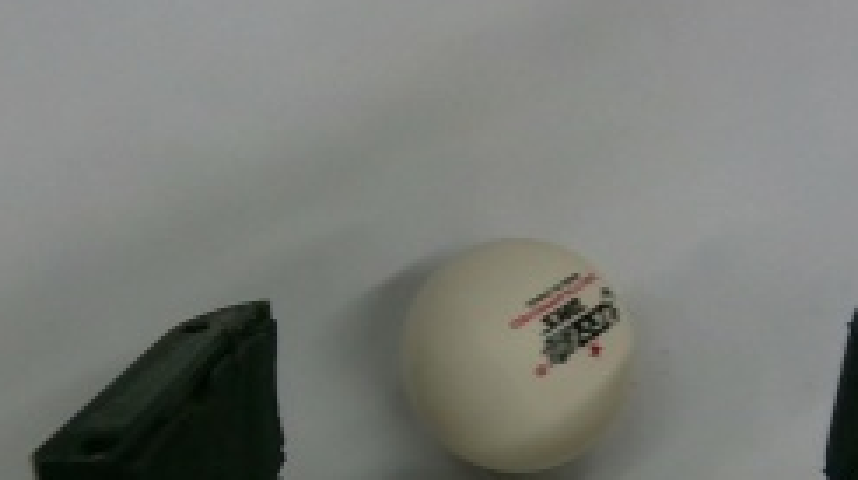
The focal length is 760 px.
Operator: What's the minimum gripper opening that fits around the white ping-pong ball?
A: 36mm B: 73mm
Robot: A
